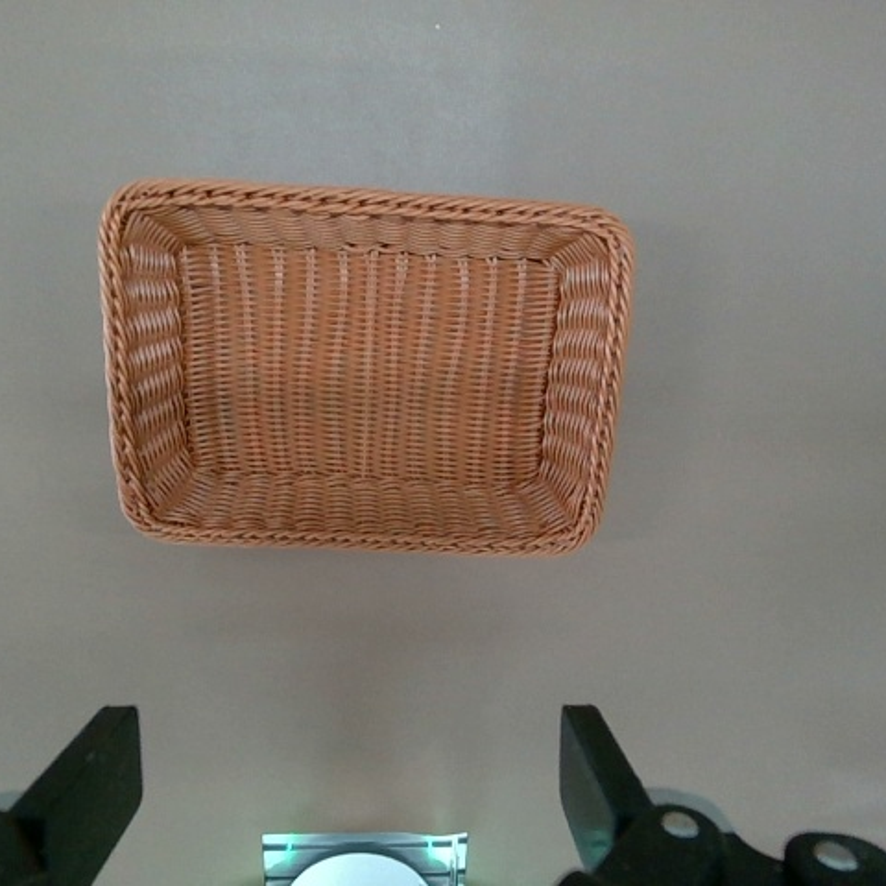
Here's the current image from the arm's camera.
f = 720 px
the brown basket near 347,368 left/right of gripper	left
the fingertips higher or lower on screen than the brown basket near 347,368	lower
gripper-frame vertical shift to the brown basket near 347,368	up 9.1 cm
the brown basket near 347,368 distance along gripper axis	37.9 cm
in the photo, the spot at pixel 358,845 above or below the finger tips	below
